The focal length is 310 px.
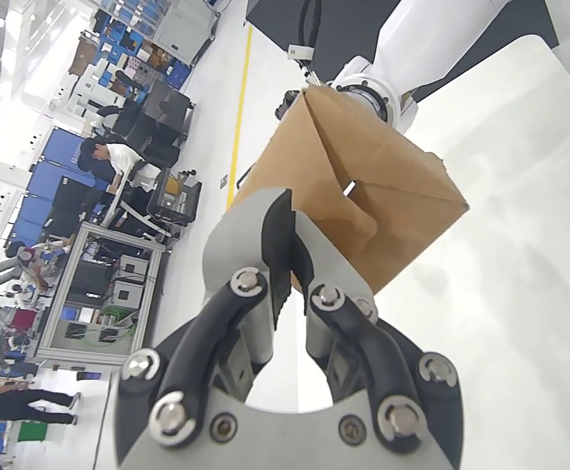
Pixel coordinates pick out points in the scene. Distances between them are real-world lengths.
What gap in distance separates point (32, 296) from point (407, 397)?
155.01 inches

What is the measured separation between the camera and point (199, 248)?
9.130 ft

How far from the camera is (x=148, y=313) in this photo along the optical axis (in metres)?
3.04

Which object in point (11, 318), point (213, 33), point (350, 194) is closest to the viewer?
point (350, 194)

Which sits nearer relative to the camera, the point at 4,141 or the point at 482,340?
the point at 482,340

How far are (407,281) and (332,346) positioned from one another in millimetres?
472

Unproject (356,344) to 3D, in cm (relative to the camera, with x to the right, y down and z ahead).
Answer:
(1.8, 2.7, 7.6)

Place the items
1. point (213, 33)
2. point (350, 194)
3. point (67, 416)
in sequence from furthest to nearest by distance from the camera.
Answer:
point (213, 33) > point (67, 416) > point (350, 194)

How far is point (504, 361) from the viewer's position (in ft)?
1.25

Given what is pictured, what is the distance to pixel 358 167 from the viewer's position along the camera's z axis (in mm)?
133

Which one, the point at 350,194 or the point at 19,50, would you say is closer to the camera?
the point at 350,194

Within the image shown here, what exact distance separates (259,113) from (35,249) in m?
2.58

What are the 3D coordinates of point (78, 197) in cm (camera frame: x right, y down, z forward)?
(-197.1, -35.0, 282.8)

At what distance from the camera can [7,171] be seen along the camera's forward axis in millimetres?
5253

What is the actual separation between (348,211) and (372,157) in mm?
26

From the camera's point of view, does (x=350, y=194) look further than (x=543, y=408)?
No

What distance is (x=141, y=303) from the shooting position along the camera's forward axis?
299.2 centimetres

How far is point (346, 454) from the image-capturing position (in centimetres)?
5.8

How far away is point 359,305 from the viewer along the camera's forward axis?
0.09m

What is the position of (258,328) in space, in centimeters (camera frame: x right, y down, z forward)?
(-0.8, 2.7, 9.1)

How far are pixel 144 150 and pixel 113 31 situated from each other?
3.11 metres

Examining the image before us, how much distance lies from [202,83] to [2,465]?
7.84 metres

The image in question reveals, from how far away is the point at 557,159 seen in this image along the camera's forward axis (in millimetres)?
390
